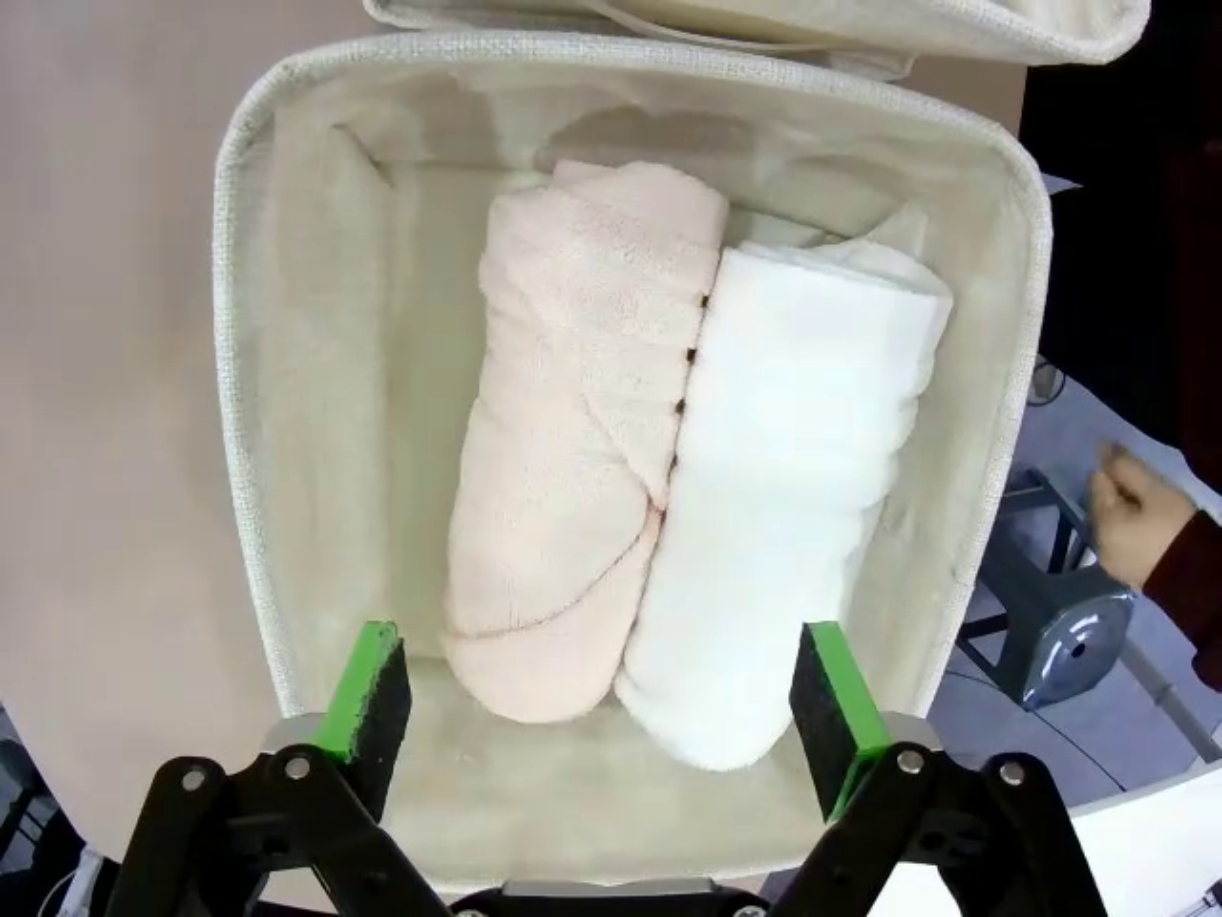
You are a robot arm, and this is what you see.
check: width of the pale pink towel at 575,423 < 10 cm? -> Yes
Please report the distance between the lens and the white towel at 793,480. I need it in centimeters. Leave out the unit. -> 22
